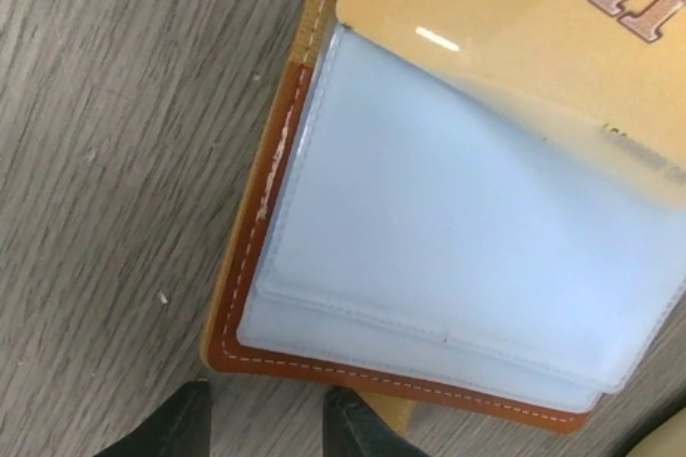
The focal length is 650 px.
<question>Is the tool tip left of the spot seen at x=545, y=40? Write 1 for yes and 0 for no.</question>
<answer>1</answer>
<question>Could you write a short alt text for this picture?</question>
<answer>A brown and tan stitched item with clear plastic sleeves lies on a gray wood-grain surface in front of two dark gripper fingers.</answer>
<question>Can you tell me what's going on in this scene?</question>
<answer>A camera looks down at a gray wood-grain surface where a brown and tan item with pale stitching lies with its translucent, bluish plastic sleeves showing. A yellowish flap with part of some printed lettering is at the upper right. Two dark gripper fingers reach in from the bottom edge, close to the item's lower border.</answer>
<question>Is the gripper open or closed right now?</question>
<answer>It's open.</answer>
<question>what is distance of the spot seen at x=545, y=40 to the camera
Answer in metres. Round it. Tell me briefly.</question>
<answer>Close to 0.11m.</answer>
